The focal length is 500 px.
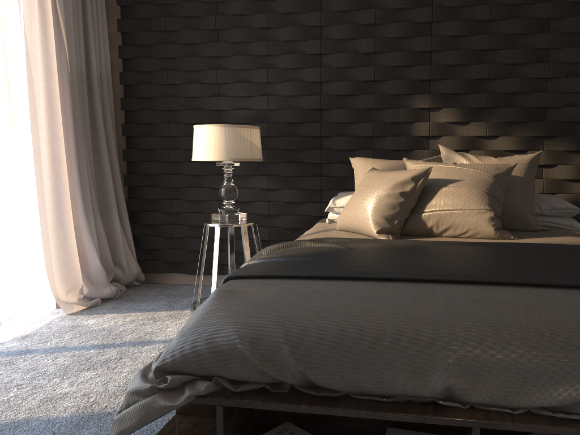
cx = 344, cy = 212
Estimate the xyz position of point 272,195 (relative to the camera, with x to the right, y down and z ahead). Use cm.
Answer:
(-56, -13, 384)

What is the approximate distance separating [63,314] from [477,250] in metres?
2.71

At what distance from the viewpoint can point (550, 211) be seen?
10.1 feet

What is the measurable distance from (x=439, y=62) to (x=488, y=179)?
1.25 meters

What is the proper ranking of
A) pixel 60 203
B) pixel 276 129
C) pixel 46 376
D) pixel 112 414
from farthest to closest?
pixel 276 129
pixel 60 203
pixel 46 376
pixel 112 414

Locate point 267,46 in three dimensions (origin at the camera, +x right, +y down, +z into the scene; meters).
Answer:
(-0.57, -1.23, 3.69)

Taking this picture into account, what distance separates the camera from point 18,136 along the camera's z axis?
290 centimetres

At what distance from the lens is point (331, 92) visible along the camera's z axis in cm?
368

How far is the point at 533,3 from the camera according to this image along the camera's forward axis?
3.40 m

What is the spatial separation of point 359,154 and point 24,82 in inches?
85.5

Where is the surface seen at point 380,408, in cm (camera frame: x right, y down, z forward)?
(11, 61, 154)

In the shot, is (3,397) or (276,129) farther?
(276,129)

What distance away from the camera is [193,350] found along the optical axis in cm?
163

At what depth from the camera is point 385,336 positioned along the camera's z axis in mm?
1557

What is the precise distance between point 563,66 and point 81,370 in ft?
11.3

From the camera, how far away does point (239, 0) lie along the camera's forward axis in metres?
3.68

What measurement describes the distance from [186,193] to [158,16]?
1.37 meters

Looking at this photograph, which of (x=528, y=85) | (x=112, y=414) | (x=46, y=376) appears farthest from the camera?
(x=528, y=85)

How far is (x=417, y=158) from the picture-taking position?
3.62 m

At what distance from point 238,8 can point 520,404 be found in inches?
130

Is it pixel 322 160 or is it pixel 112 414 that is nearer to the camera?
pixel 112 414

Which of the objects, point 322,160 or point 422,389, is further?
point 322,160

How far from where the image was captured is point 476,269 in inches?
72.2
